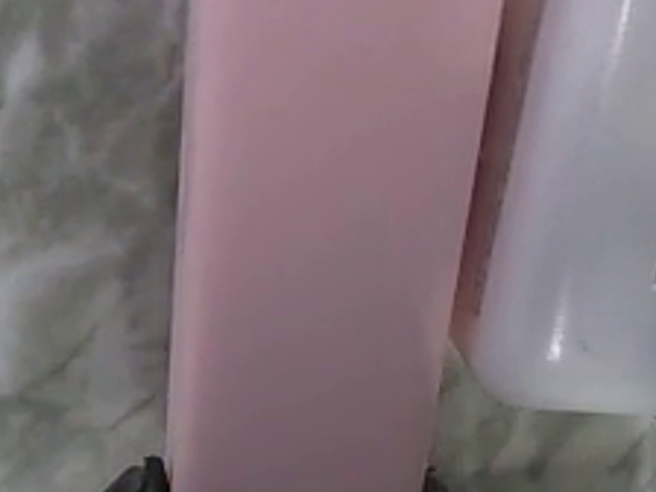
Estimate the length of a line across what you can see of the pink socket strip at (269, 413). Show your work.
True span ≈ 2.7 cm
Edge pixels: (172, 404), (431, 428)
Span in the image = sqrt((431 - 172)^2 + (428 - 404)^2) = 260 px
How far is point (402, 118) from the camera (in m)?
0.106
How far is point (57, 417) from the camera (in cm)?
15.8
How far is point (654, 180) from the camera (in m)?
0.106
